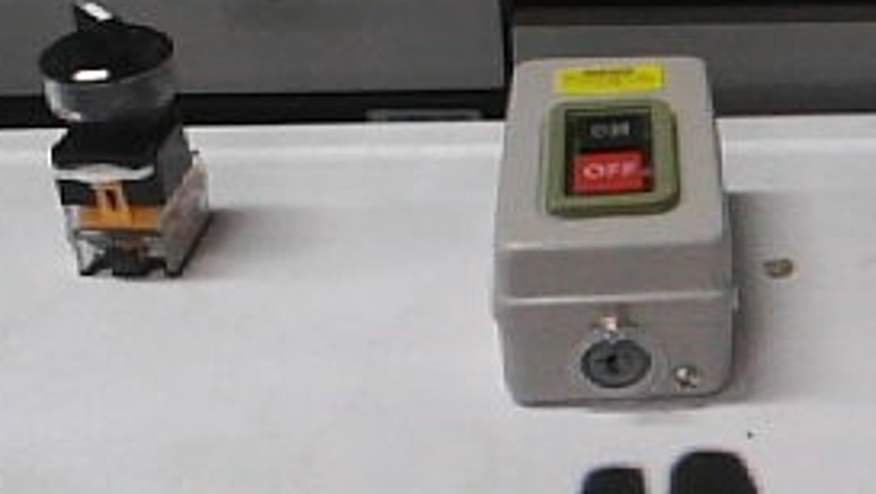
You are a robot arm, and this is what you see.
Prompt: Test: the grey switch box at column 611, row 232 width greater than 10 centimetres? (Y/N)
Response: N

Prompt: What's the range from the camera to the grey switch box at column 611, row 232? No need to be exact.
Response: 37 centimetres

